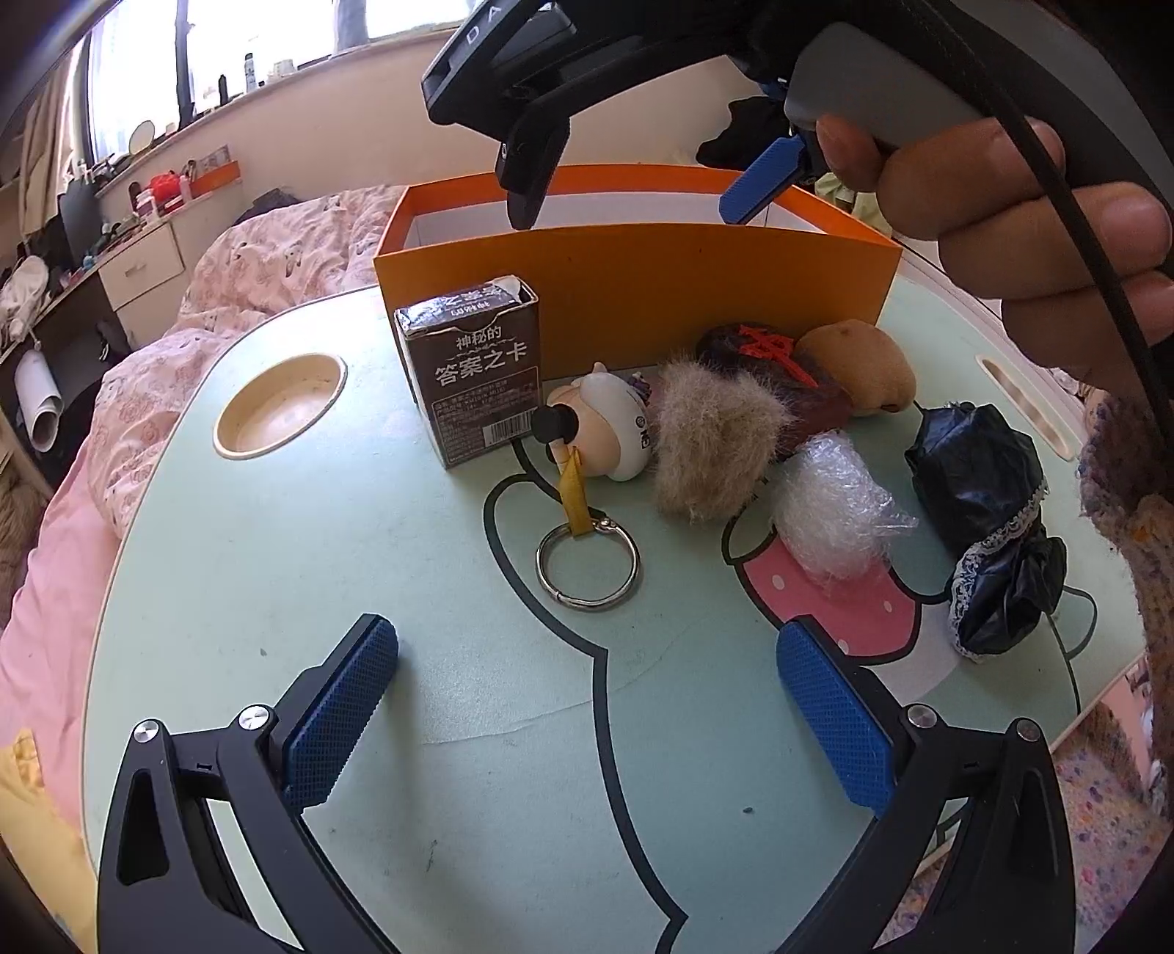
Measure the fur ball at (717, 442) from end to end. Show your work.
True span ≈ 3.9 cm
Edges: (701, 520), (731, 377)
Apparent span = √((731 − 701)² + (520 − 377)²) = 146 px
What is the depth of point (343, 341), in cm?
21.3
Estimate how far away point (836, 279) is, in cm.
16.2
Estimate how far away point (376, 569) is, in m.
0.125
